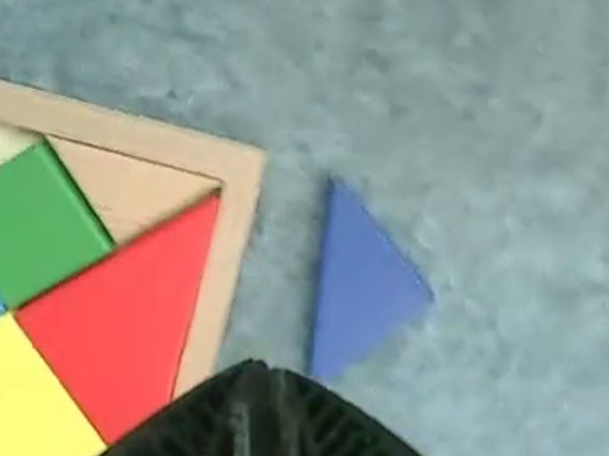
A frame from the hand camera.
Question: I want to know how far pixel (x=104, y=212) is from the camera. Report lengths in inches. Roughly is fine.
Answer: 8 inches or so.

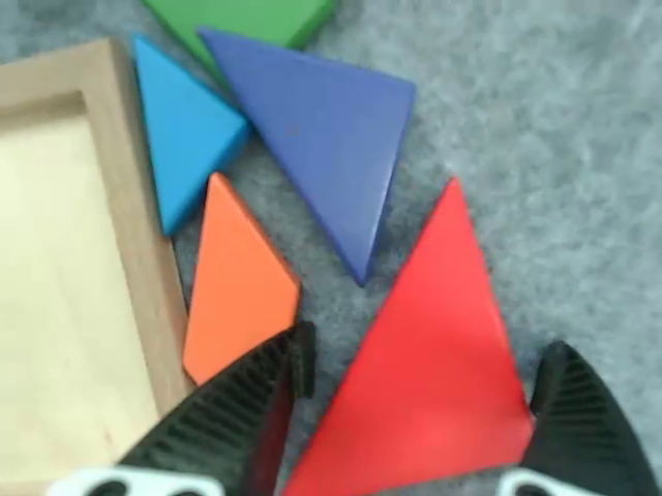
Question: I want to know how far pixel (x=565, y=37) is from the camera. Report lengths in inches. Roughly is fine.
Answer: 4 inches or so.

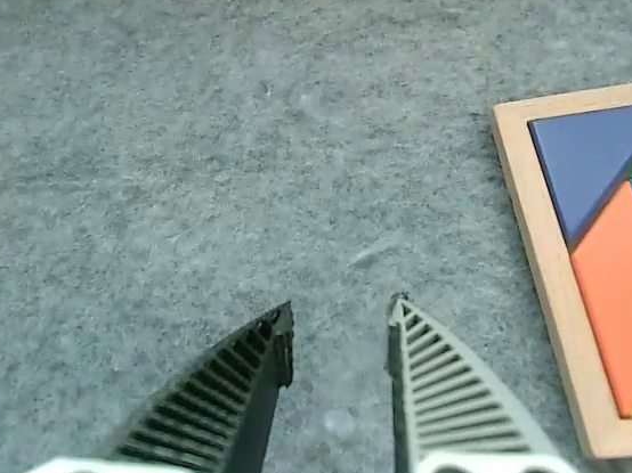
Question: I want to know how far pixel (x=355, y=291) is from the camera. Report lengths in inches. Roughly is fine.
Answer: 7 inches or so.

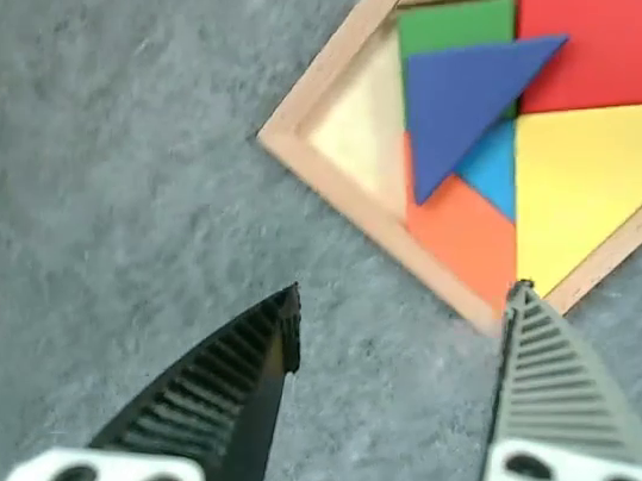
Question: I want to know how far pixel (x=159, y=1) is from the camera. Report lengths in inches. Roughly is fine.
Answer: 8 inches or so.

